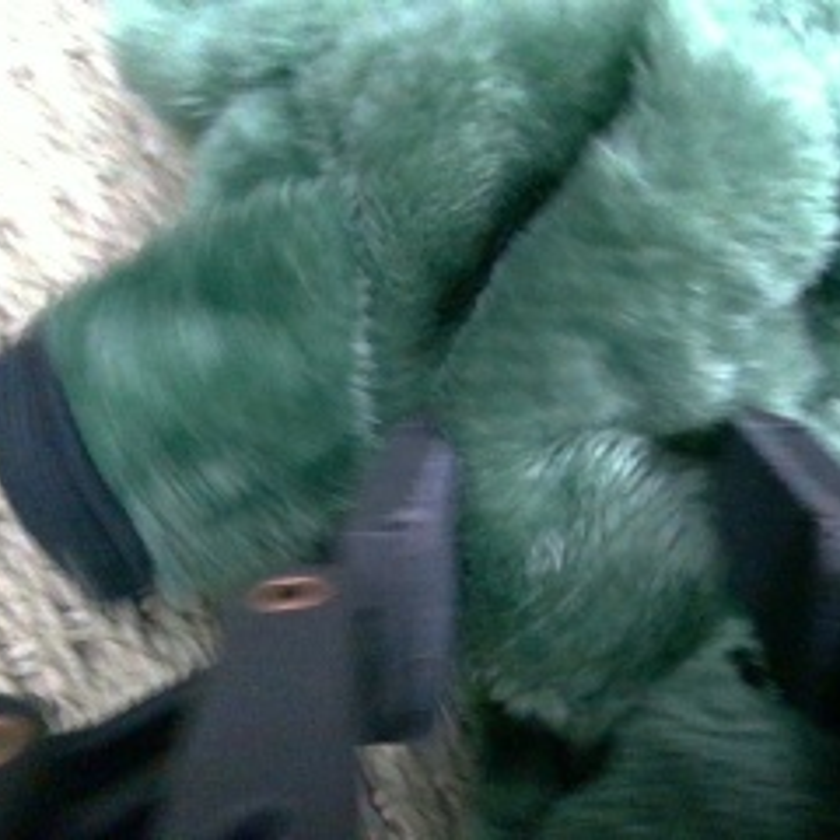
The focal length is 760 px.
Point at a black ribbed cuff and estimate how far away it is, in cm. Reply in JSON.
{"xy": [54, 474], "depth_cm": 9.7}
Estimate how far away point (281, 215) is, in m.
0.092
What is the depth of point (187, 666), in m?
0.127
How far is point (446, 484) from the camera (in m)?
0.089
